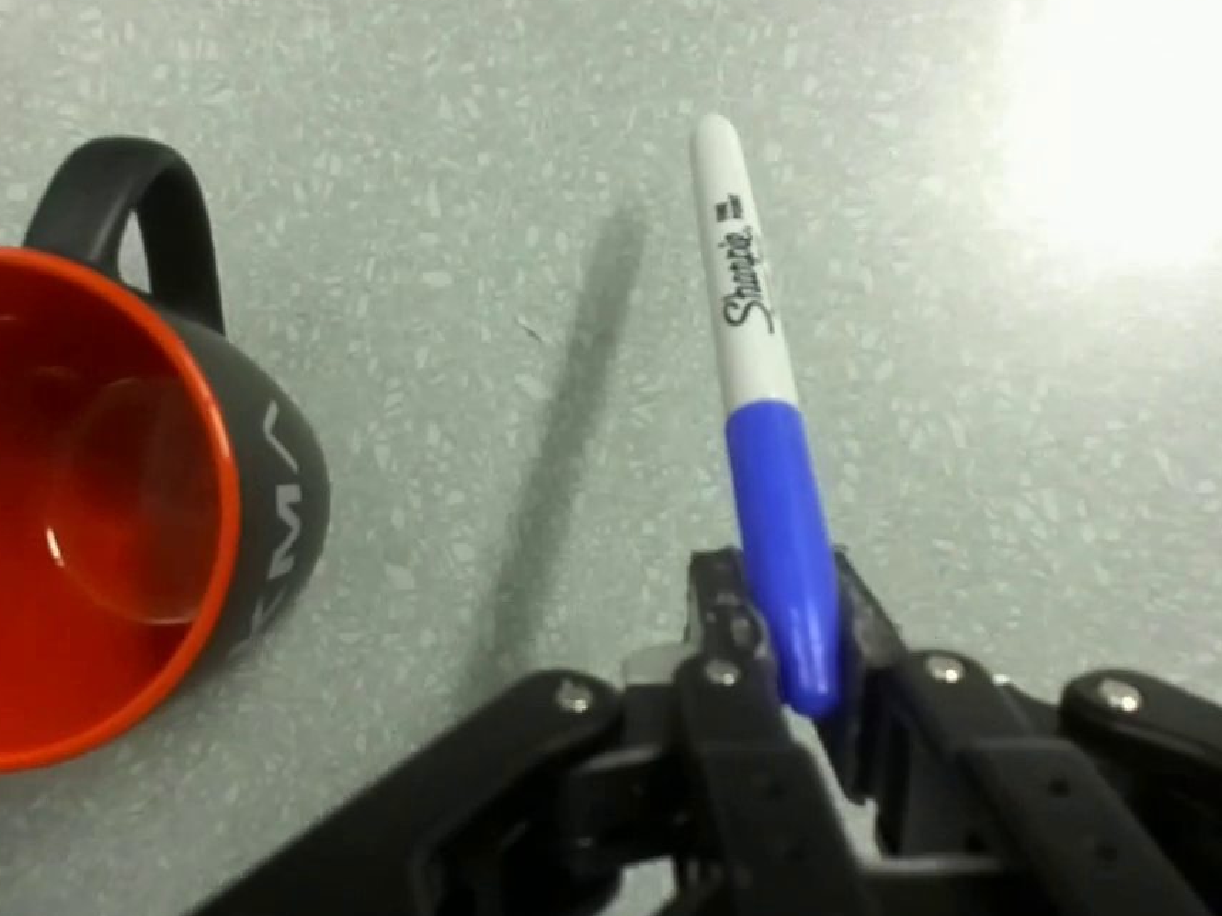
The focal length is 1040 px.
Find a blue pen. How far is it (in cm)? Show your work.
Pixel: (763, 407)
Endpoints: (727, 422), (798, 410)
Span in the image = √((798 − 727)² + (422 − 410)²) = 72 px
Physical span ≈ 1.1 cm
Distance from the camera = focal length × physical span / span in the image = 1040 × 1.1 / 72 = 15.9 cm
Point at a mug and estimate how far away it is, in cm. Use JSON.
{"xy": [3, 507], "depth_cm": 23.2}
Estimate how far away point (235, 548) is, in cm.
16.7
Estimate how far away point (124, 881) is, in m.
0.258
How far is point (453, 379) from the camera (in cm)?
25.5
